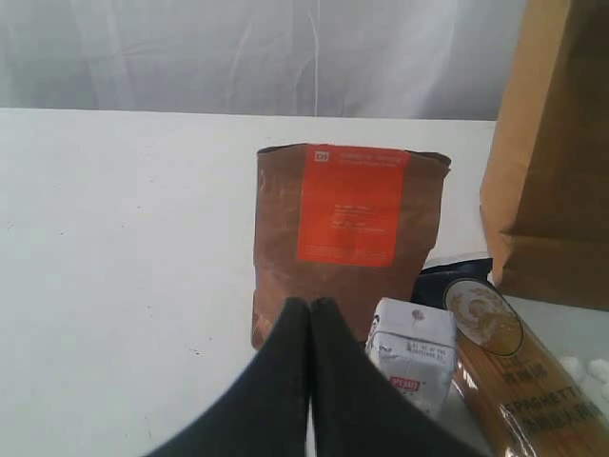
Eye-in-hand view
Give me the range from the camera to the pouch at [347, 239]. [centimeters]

Looks like 31.3 cm.

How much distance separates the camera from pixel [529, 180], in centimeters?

Pixel [529, 180] sits about 37.3 cm away.

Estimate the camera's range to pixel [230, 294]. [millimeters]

Pixel [230, 294] sits about 416 mm away.

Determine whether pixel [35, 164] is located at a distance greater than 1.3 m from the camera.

no

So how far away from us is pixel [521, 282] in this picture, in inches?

It's about 16.9 in away.

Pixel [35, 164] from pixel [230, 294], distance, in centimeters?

Roughly 34.4 cm in a straight line.

